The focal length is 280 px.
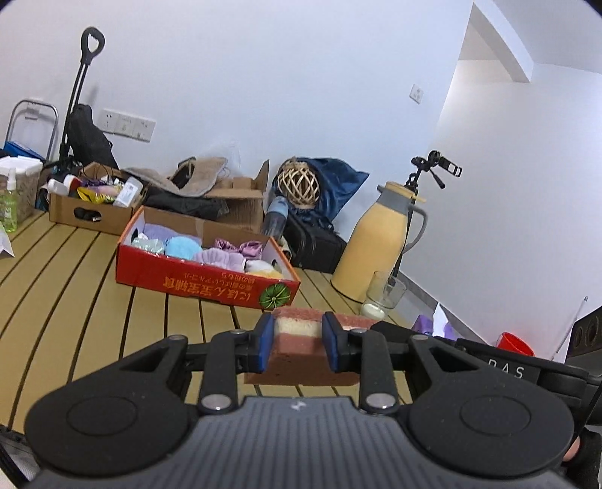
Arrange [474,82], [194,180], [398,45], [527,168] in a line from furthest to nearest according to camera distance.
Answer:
[474,82]
[527,168]
[398,45]
[194,180]

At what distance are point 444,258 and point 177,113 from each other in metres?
2.21

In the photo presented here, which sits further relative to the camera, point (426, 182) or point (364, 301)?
point (426, 182)

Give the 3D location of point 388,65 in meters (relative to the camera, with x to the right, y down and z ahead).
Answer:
(0.451, -0.943, 1.146)

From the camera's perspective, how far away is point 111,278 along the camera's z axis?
39.3 cm

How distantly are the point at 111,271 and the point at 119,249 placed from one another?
0.08m

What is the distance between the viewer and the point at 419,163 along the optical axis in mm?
1118

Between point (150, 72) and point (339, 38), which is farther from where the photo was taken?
point (339, 38)

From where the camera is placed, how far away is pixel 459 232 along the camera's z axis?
2.09 m

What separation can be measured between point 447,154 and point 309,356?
2.71m

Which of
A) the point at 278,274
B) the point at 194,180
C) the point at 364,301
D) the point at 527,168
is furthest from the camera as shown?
the point at 527,168

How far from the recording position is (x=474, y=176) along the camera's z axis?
2.02m

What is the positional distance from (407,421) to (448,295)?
242.4cm

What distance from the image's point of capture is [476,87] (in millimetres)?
2026

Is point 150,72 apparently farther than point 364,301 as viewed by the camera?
Yes

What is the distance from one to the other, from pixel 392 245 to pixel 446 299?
184.5cm

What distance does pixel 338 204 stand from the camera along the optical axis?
1.14 m

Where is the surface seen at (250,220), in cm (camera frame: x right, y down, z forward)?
(-15.0, -9.3, 83.9)

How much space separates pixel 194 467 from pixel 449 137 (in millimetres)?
2890

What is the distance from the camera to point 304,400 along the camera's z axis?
0.199 ft

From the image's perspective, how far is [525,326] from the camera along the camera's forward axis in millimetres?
1520

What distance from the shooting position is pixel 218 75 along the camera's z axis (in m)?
0.93

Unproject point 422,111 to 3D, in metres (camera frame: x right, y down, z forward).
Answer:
(0.686, -0.784, 1.329)
